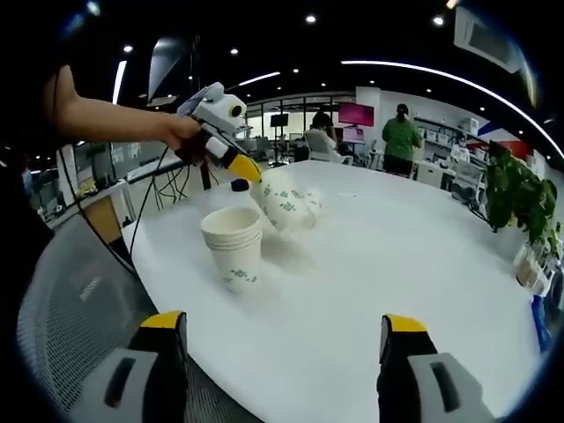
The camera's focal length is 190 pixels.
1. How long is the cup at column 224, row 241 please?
11.4 cm
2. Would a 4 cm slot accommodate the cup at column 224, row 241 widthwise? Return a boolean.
false
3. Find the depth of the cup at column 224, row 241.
20.0 cm
